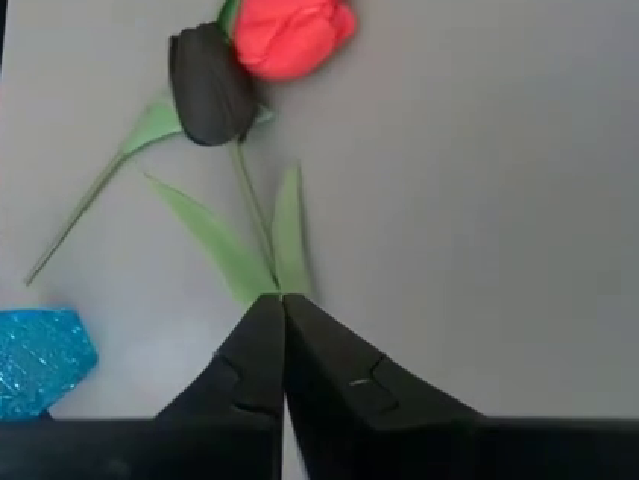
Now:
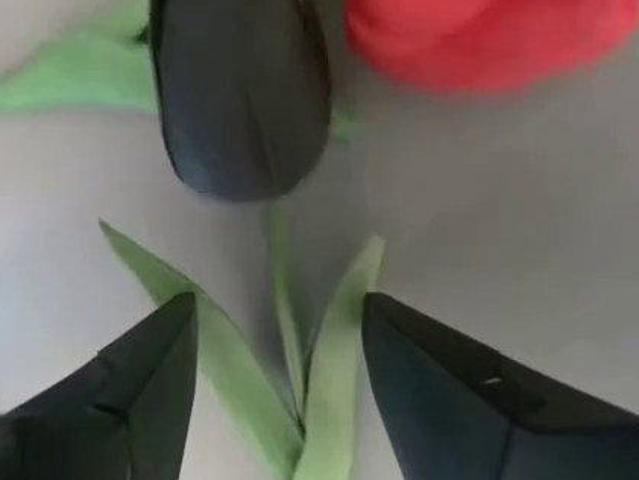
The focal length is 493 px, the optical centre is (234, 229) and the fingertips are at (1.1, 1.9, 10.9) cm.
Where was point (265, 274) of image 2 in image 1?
[242, 194]
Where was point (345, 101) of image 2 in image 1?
[264, 100]
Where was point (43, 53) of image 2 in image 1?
[143, 116]
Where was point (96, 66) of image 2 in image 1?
[162, 114]
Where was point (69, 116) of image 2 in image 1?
[157, 148]
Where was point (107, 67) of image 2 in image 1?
[165, 111]
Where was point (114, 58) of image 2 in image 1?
[167, 107]
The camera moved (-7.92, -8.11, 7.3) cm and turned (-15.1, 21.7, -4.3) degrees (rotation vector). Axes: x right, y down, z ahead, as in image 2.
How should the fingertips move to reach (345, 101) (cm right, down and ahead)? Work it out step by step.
Same point in image 1: (264, 100)
Lens distortion: small
With the camera's turn undone = (264, 100) rotated by (15.1, -21.7, 4.3) degrees = (80, -70)
Shift in x = 80 − 345 = -265 px
Pixels from centre = 80 − 234 = -154 px
Depth = (focal length × move right − pixels from centre × move ahead) / shift = (493 × (-7.92) − (-154) × 7.3) / (-265) = (-3904.56 − (-1124.2)) / (-265) = -2780.36 / (-265) = 10.5 cm
Right of the camera = (x − centre x) × depth / focal length = (345 − 234) × 10.5 / 493 = 2.4 cm
Down from the camera = (y − centre y) × depth / focal length = (101 − 229) × 10.5 / 493 = -2.7 cm
Offset = (right, down, depth) − fingertips = (2.4, -2.7, 10.5) − (1.1, 1.9, 10.9) = (1.3, -4.6, -0.4) cm
Between the fingers? no
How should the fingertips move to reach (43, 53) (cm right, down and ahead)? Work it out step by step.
Same point in image 1: (143, 116)
Lens distortion: small
With the camera's turn undone = (143, 116) rotated by (15.1, -21.7, 4.3) degrees = (-85, -86)
Shift in y = -86 − 53 = -139 px
Pixels from centre = -86 − 229 = -315 px
Depth = (focal length × move down − pixels from centre × move ahead) / shift = (493 × (-8.11) − (-315) × 7.3) / (-139) = (-3998.23 − (-2299.5)) / (-139) = -1698.73 / (-139) = 12.2 cm
Right of the camera = (x − centre x) × depth / focal length = (43 − 234) × 12.2 / 493 = -4.7 cm
Down from the camera = (y − centre y) × depth / focal length = (53 − 229) × 12.2 / 493 = -4.4 cm
Offset = (right, down, depth) − fingertips = (-4.7, -4.4, 12.2) − (1.1, 1.9, 10.9) = (-5.8, -6.3, 1.3) cm
Between the fingers? no
